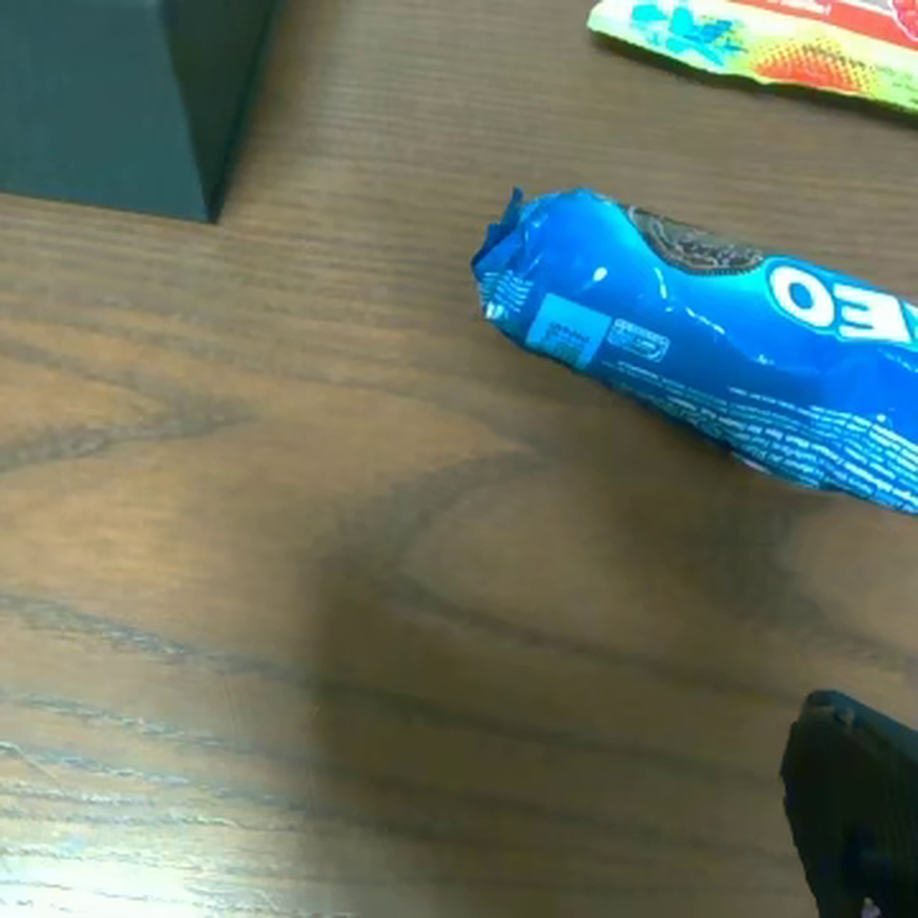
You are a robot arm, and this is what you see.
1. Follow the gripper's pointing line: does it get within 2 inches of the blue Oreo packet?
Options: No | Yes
No
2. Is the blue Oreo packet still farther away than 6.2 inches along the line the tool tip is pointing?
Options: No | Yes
No
